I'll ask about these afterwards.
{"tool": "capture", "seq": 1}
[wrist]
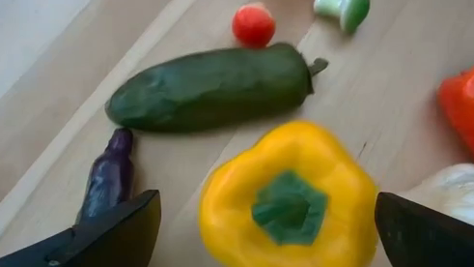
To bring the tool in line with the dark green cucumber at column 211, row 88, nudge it left.
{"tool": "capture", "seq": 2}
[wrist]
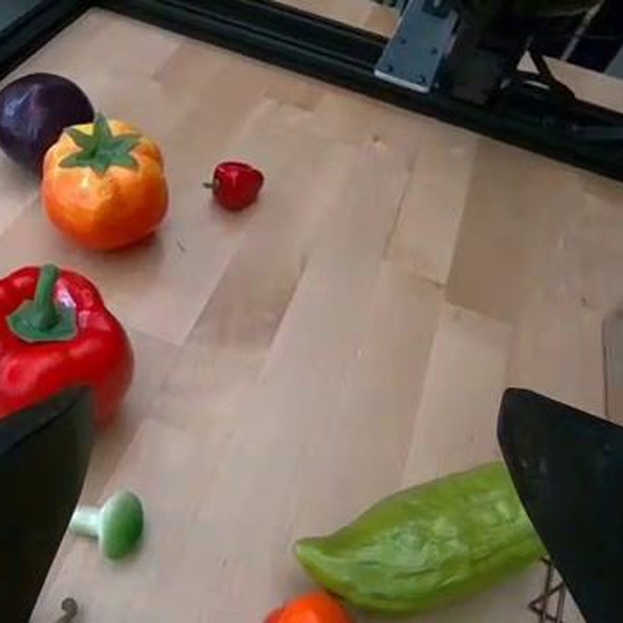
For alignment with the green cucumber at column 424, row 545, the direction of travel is right.
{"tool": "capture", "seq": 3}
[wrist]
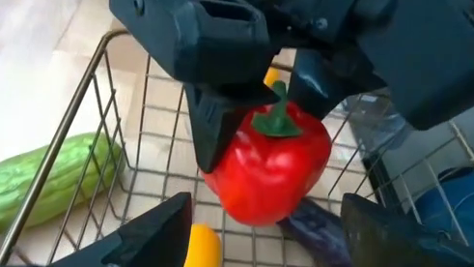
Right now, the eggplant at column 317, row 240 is 18 cm from the gripper tips.
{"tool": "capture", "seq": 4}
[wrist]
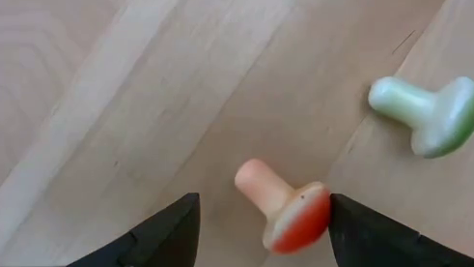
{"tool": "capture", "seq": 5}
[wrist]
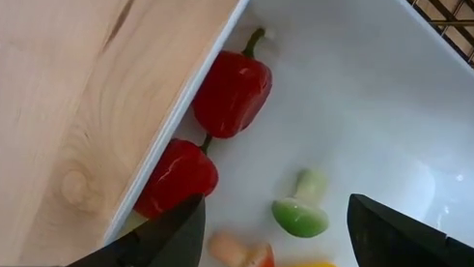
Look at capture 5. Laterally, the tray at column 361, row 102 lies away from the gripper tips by 6 cm right.
